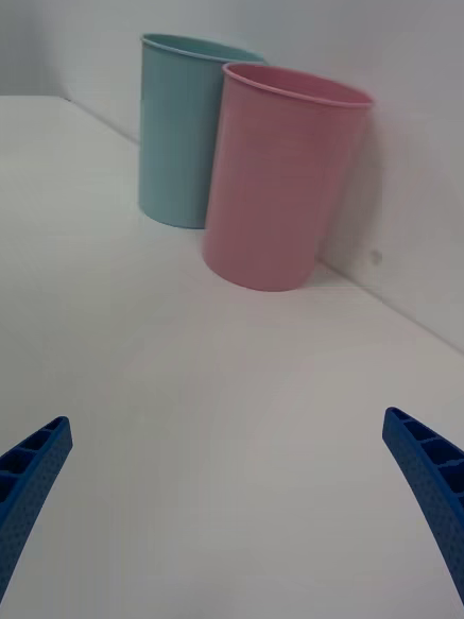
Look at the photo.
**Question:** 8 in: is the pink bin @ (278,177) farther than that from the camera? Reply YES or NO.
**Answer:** YES

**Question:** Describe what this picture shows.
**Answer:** A pink bin and a light blue bin stand next to each other on a white surface by a pale wall, with dark blue gripper fingers at the lower left and right edges.

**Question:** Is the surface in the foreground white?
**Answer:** Yes, the surface in the foreground is white.

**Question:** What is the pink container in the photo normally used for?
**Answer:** It is normally used for holding rubbish.

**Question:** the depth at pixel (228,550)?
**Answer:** Its depth is about 10.7 in.

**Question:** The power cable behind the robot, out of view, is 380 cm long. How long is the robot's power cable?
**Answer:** 380 cm

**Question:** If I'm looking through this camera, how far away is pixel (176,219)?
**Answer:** That's 23.1 in.

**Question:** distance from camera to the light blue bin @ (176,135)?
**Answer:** The camera is 20.4 in from the light blue bin @ (176,135).

